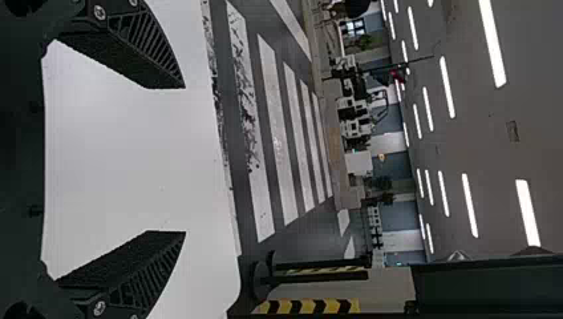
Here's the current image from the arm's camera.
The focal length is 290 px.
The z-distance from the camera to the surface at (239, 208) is 2.29 m.
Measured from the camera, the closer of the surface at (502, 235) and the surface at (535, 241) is the surface at (535, 241).
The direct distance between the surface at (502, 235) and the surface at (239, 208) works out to 4.18 m.
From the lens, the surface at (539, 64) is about 2.74 m away.
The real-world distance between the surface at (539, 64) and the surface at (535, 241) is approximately 1.98 m.
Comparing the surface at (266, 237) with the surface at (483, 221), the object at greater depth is the surface at (483, 221).
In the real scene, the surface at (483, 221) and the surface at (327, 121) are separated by 3.77 m, point to point.
